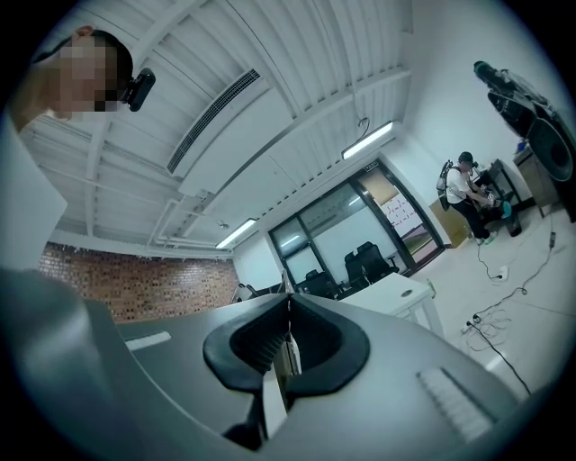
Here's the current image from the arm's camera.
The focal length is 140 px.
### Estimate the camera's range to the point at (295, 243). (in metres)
Depth: 3.42 m.

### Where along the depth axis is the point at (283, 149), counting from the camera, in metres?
Roughly 2.01 m from the viewpoint.

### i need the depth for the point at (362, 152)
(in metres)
2.62 m.

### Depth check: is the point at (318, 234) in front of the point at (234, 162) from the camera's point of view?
no

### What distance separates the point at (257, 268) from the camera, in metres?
3.39 m or so.

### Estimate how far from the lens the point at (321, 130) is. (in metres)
Depth: 1.91 m.

